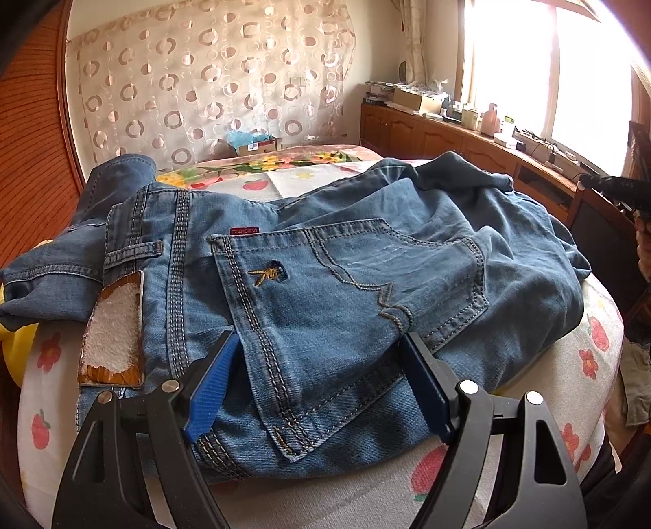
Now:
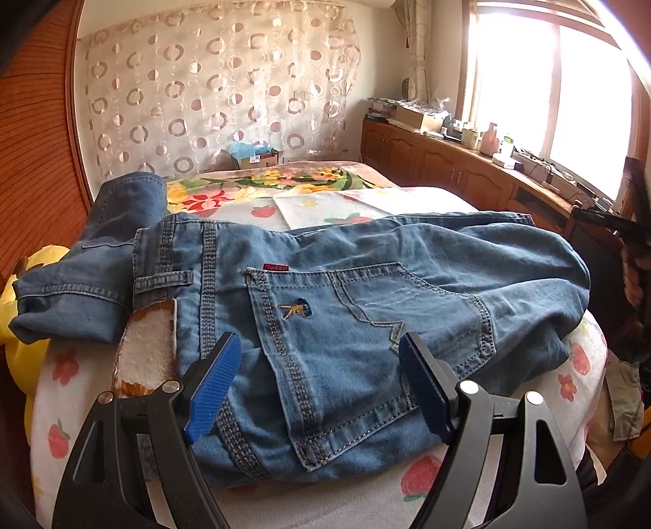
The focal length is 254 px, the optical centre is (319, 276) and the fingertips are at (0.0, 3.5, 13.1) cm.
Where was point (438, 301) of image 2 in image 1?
[428, 254]
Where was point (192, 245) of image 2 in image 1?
[163, 215]
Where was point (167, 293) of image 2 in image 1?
[136, 266]
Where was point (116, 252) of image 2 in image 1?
[100, 230]
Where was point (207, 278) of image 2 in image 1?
[177, 250]
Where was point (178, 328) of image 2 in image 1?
[143, 302]
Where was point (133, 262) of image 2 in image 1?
[105, 238]
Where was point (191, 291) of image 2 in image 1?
[159, 262]
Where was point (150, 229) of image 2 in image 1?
[124, 203]
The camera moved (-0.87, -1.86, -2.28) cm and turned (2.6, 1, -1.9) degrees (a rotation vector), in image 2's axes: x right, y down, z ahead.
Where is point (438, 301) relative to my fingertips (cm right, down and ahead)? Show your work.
Same point in image 1: (428, 254)
Lens distortion: too large to triangulate
Depth by eye ≈ 18.0 cm
Right of the camera ≈ 9.1 cm
Down from the camera ≈ 1.9 cm
Offset = (right, down, depth) - fingertips = (9.1, 1.9, 18.0) - (0.0, 3.5, 13.1) = (9.1, -1.6, 4.9) cm
Between the fingers? no
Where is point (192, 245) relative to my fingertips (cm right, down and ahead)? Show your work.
Same point in image 1: (163, 215)
Lens distortion: too large to triangulate
Depth by eye ≈ 17.7 cm
Right of the camera ≈ -9.8 cm
Down from the camera ≈ -2.4 cm
Offset = (right, down, depth) - fingertips = (-9.8, -2.4, 17.7) - (0.0, 3.5, 13.1) = (-9.8, -5.9, 4.6) cm
Between the fingers? no
